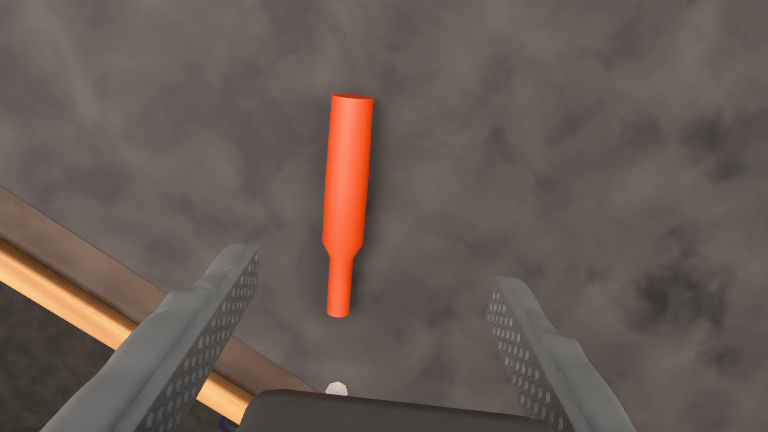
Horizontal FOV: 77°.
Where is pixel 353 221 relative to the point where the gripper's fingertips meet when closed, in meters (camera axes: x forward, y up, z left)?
(0.098, 0.020, 0.014)

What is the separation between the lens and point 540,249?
292 mm

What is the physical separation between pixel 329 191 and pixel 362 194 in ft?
0.059

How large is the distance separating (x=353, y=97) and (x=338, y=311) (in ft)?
0.413

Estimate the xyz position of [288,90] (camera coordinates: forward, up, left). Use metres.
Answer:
(0.262, 0.069, 0.052)

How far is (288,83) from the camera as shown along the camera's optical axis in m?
0.261

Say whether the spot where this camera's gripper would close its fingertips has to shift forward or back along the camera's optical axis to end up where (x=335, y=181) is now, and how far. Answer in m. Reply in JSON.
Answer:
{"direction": "forward", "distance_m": 0.091}

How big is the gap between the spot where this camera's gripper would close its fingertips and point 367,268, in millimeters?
129

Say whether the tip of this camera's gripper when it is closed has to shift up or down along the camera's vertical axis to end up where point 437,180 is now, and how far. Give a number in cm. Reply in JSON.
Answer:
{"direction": "up", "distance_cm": 4.4}

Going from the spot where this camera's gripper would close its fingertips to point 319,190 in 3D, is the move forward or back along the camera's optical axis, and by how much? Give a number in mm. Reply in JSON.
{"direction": "forward", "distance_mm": 113}

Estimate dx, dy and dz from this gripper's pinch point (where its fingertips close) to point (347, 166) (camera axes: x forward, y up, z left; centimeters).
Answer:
(8.6, 4.9, 1.6)

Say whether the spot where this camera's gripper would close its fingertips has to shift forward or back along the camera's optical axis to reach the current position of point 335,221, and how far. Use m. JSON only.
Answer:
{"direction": "forward", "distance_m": 0.097}

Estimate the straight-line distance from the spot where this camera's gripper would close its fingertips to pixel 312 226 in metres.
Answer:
0.127

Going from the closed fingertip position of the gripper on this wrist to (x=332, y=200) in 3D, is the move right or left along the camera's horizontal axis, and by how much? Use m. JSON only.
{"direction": "left", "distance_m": 0.025}

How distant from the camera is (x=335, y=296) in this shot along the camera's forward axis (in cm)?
28.5

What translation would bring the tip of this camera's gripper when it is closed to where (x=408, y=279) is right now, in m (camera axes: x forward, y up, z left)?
(0.131, -0.016, -0.018)

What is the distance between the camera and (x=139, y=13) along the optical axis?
250mm

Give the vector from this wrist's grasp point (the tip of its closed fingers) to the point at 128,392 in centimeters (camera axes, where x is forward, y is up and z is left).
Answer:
(-7.9, -0.9, 4.4)

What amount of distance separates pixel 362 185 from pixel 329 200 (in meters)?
0.020

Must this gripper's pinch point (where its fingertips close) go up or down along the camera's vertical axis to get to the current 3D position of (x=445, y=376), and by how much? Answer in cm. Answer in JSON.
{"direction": "down", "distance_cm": 8.4}
